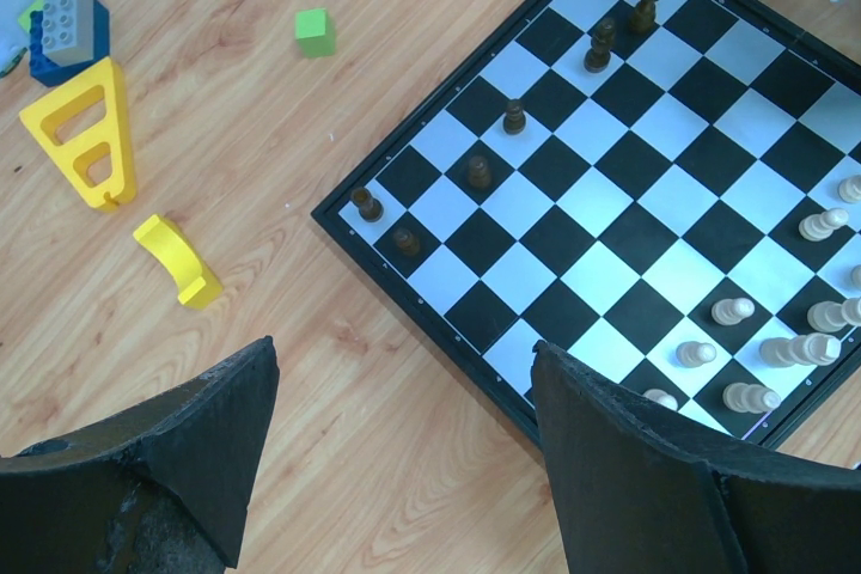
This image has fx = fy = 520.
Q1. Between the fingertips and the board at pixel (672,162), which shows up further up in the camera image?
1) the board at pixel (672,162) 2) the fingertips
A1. 1

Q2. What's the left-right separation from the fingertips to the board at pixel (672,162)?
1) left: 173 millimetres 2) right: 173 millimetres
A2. 2

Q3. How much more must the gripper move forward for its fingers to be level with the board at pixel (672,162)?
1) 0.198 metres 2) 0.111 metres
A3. 1

